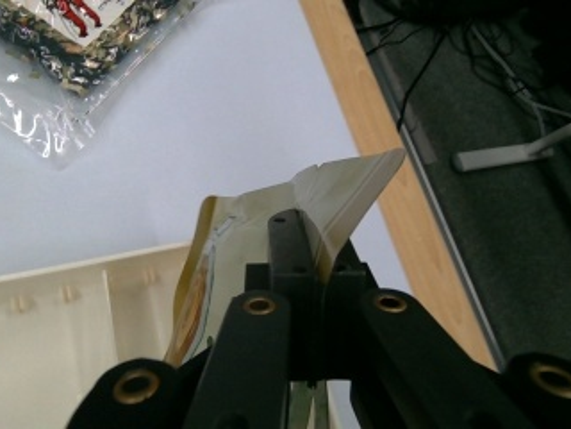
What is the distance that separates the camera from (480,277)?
128.7 cm

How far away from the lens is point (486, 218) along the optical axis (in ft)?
4.506

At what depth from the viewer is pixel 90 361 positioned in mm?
235

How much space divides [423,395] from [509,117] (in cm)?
183.4

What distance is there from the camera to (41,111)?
26.8cm

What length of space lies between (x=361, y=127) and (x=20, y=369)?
0.350m

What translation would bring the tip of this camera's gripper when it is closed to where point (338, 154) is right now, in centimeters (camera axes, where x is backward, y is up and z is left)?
(-24.8, 6.2, -4.4)

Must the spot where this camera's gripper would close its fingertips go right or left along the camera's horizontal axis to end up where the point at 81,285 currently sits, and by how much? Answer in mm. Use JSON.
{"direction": "left", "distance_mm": 129}

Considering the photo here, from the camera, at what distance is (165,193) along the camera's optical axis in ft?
0.948

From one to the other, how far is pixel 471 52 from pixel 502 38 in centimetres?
23.8

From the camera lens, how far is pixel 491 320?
125.2 centimetres

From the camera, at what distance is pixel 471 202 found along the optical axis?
4.508ft

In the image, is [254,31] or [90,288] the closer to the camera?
[90,288]

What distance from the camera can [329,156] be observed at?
35.6 cm

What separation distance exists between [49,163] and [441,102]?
147.8cm

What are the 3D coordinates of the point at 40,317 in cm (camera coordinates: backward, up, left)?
(-23.0, -6.3, 15.0)

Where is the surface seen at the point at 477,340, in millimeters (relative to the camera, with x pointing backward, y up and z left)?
(-377, -120, -183)

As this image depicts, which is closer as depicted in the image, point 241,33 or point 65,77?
point 65,77

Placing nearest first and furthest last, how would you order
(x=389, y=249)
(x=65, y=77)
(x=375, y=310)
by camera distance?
(x=375, y=310)
(x=65, y=77)
(x=389, y=249)

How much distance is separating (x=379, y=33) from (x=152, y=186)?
1.425m

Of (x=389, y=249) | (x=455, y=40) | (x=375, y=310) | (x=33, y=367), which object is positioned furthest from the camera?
(x=455, y=40)

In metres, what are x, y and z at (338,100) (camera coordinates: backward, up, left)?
(-0.400, 0.116, -0.054)

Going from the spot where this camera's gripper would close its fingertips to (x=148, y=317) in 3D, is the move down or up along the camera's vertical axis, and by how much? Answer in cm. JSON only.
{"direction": "down", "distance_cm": 6.2}

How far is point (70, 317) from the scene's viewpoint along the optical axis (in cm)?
23.7

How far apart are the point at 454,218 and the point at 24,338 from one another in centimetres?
131.3

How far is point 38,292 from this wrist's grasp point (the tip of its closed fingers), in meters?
0.187
